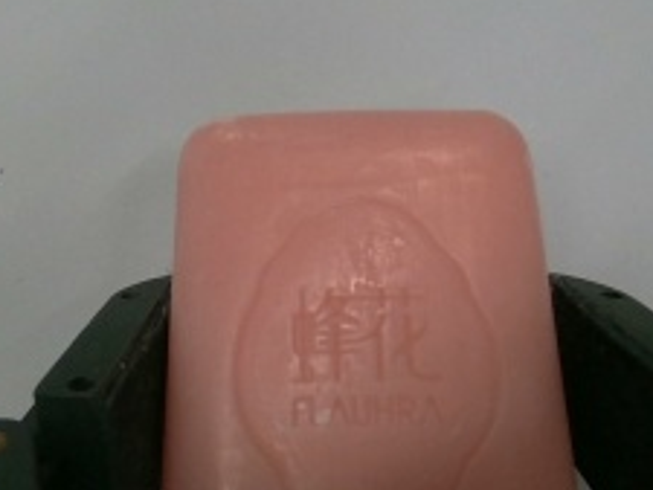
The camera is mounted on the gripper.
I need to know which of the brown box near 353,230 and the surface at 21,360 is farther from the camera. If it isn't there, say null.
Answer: null
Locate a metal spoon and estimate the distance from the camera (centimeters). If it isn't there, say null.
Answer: null
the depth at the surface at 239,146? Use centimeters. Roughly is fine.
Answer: 9
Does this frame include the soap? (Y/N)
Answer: Y
